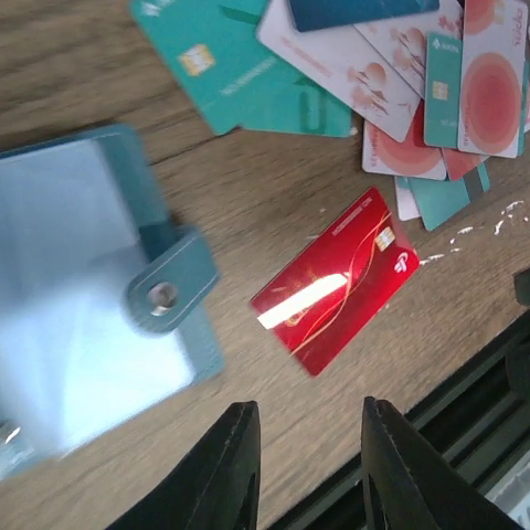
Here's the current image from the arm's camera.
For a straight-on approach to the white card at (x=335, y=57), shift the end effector 1.1 centimetres right and 7.6 centimetres up.
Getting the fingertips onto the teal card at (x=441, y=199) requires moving 7.1 centimetres right, 0.7 centimetres up and 15.8 centimetres forward.
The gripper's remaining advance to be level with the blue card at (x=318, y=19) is 13.7 centimetres.
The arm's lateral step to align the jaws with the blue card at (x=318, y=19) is 0.3 centimetres right.
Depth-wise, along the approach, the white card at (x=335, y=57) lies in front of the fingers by 13.9 centimetres.
